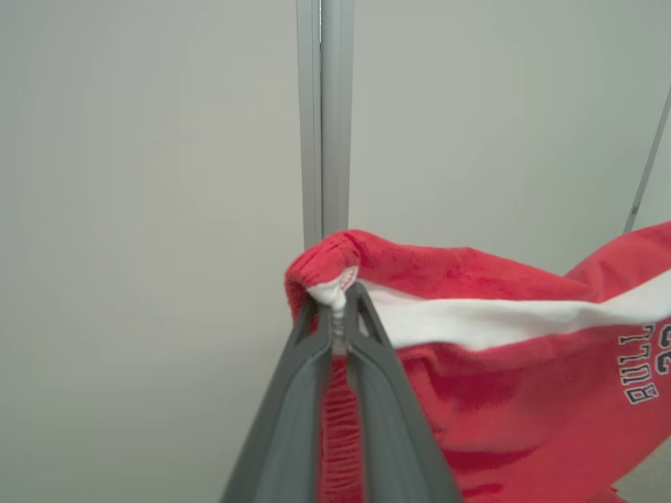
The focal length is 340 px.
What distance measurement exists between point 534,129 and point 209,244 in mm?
629

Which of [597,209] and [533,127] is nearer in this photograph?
[533,127]

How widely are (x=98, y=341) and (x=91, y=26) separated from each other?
0.306 metres

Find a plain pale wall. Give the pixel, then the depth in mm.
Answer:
(72, 209), 326 mm

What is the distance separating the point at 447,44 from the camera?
1.609 ft

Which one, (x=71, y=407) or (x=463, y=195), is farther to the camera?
(x=463, y=195)

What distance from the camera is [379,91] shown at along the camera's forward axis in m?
0.460

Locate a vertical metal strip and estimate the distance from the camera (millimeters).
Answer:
(321,119), 431 millimeters

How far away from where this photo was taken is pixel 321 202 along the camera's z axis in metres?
0.469

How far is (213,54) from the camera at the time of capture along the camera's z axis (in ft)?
1.149

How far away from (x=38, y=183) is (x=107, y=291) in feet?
0.396

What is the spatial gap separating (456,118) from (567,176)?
412 millimetres

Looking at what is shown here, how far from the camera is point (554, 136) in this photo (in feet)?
2.286

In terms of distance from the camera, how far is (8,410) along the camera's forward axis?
1.129 ft

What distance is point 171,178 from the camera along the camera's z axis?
0.364 meters

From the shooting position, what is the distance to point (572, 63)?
65.0 cm

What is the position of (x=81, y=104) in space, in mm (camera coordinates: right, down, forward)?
(-225, -131, 308)

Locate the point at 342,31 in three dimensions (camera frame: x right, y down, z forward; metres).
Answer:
(0.009, -0.258, 0.409)

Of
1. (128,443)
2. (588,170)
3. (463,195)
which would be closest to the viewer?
(128,443)
